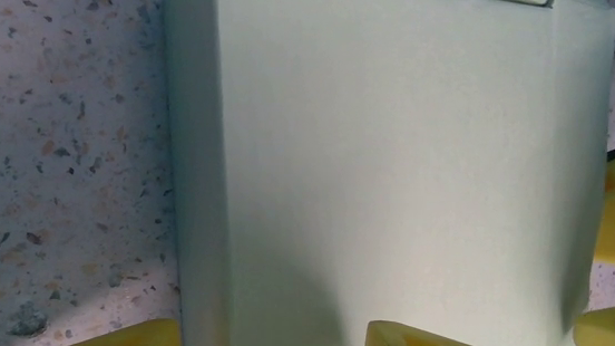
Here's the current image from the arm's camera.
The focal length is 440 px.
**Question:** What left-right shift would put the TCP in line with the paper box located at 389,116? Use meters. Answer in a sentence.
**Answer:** The left/right displacement of the paper box located at 389,116 relative to the tool tip is 0.027 meters right.

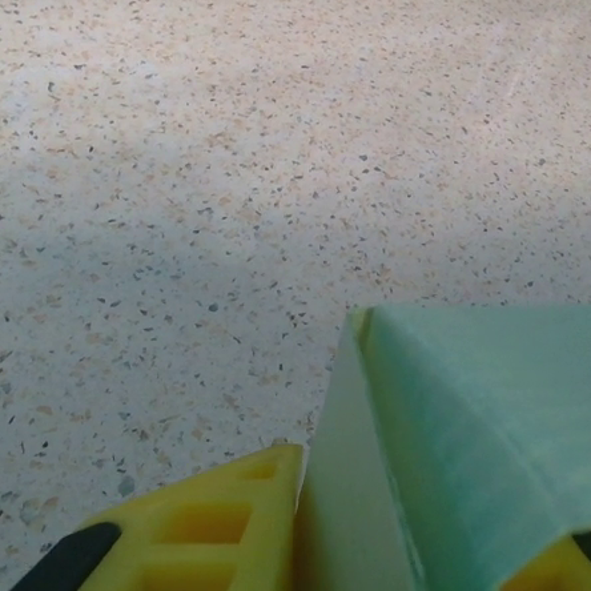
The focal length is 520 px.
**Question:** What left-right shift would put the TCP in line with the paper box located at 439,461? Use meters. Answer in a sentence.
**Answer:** The left/right displacement of the paper box located at 439,461 relative to the tool tip is 0.012 meters right.

